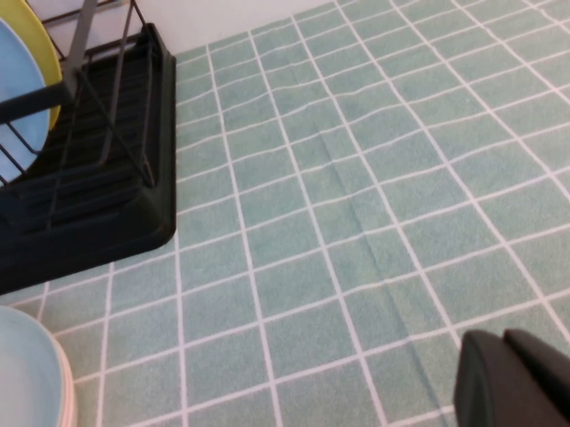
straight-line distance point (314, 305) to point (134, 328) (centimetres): 11.7
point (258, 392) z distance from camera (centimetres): 29.6
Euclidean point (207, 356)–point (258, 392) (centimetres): 4.1
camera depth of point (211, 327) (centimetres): 33.2
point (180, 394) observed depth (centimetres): 30.6
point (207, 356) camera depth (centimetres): 31.9
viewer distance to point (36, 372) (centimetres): 32.6
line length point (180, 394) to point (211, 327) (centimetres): 4.4
